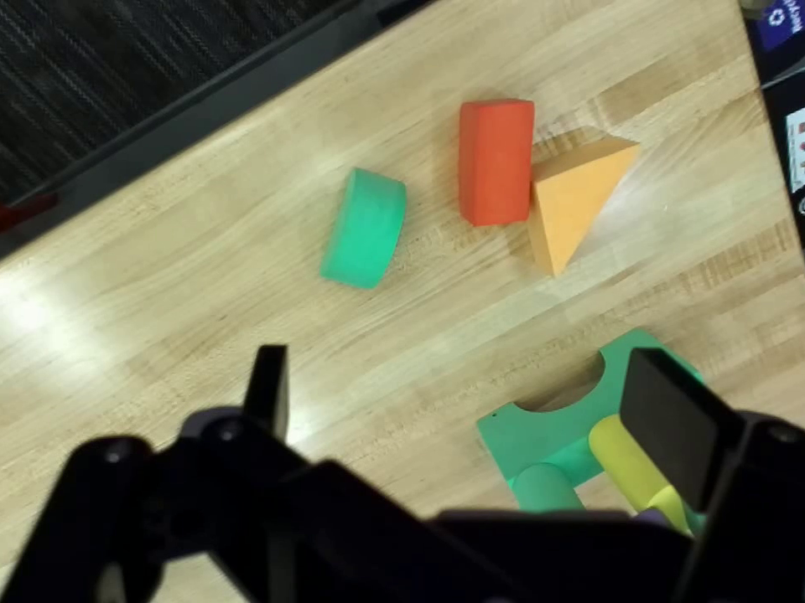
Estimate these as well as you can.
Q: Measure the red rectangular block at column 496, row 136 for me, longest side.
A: 7.6 cm.
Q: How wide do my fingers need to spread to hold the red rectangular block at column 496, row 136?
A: I'd put it at 4.5 cm.
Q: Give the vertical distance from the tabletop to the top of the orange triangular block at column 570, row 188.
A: Its top is 4.1 cm up.
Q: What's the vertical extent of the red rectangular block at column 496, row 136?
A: I'd say 4.2 cm.
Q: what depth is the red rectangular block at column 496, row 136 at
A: Its depth is about 37.9 cm.
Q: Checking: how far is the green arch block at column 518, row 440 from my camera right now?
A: Its depth is about 46.1 cm.
